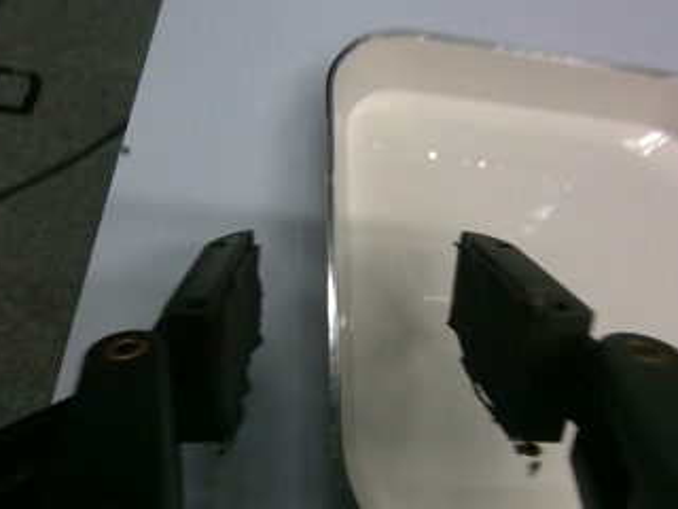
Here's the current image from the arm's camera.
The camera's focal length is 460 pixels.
point 70,145 vs point 600,302 depth delta:
68.1 cm
point 562,66 depth:
15.7 cm
distance from point 179,141 to point 414,395:
9.7 cm
farther target (point 179,141, point 113,327):
Point 179,141
point 441,151 depth (from camera):
15.2 cm
point 414,395 observed depth:
11.3 cm
line length point 70,145 to point 441,151:
86.8 cm
